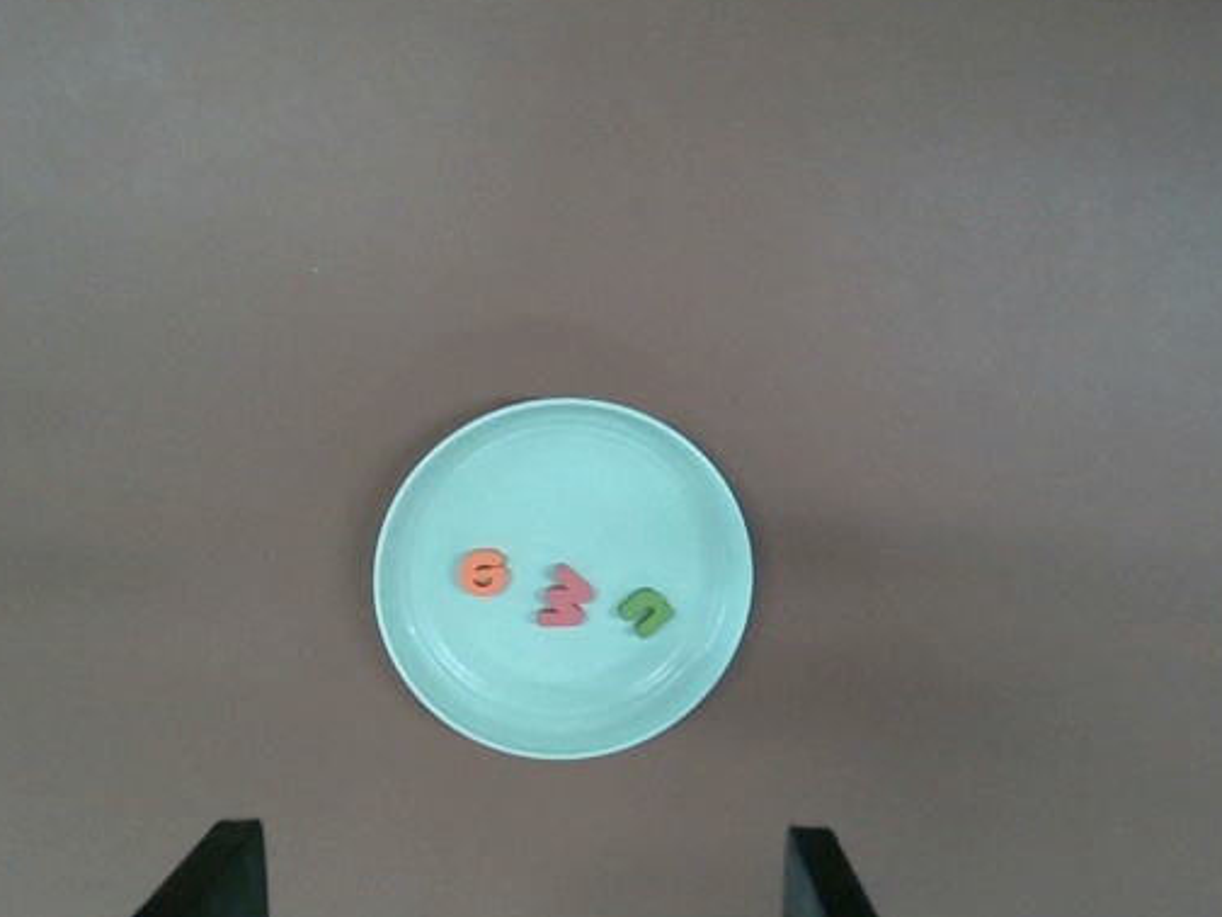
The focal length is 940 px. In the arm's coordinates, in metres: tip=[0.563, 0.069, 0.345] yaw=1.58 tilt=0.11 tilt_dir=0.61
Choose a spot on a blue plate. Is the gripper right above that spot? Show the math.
Blue plate: pixel (580, 483)
Where the gripper would land: (526, 489)
Gap right in the picture ≈ 0.029 m
Gap up in the picture ≈ 0.002 m
Picture right, in the arm's axes = (cos(yaw), sin(yaw)) = (cos(1.58), sin(1.58)) = (-0.009, 1.000)
Picture up, in the arm's axes = (-sin(yaw), cos(yaw)) = (-1.000, -0.009)
Move = gap right * picture right + gap up * picture up = 0.029 * (-0.009, 1.000) + 0.002 * (-1.000, -0.009) = (-0.002, 0.029) m
Target = tip + move = (0.563, 0.069) + (-0.002, 0.029) = (0.561, 0.098) m
Length of the move = sqrt((-0.002)^2 + 0.029^2) = 0.029 m
Lined up (within 0.02 m)? 0.029 >= 0.02, so no
